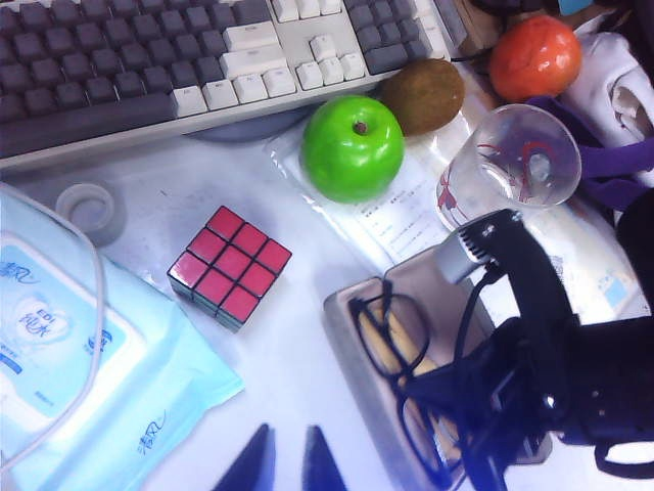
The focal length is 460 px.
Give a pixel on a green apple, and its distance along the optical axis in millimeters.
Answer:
[353,147], 329 millimeters

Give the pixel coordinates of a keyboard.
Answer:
[153, 62]

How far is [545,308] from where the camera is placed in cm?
23.2

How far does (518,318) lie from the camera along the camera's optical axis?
10.75 inches

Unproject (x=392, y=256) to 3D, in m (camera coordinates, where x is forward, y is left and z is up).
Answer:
(0.385, -0.048, -0.008)

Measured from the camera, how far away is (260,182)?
37.8cm

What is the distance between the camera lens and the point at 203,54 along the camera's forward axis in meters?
0.349

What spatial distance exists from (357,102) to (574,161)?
16.1 centimetres

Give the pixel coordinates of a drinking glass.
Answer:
(510, 163)

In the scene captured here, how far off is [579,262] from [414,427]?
224 mm

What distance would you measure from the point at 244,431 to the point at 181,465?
4.5 cm

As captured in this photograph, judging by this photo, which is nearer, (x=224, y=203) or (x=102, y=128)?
(x=102, y=128)

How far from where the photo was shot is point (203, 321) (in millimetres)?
335

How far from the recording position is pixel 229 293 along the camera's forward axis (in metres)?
0.292

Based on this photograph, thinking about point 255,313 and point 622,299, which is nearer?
point 255,313

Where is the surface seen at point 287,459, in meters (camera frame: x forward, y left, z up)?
(0.327, 0.034, -0.149)

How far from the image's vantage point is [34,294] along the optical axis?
27.6 centimetres

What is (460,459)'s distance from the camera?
330 mm

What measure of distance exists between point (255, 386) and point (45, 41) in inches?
11.01

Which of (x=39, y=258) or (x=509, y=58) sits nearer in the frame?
(x=39, y=258)

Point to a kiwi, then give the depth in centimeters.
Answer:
(425, 95), 37.1 centimeters

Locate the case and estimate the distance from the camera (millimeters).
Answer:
(341,327), 346 millimeters
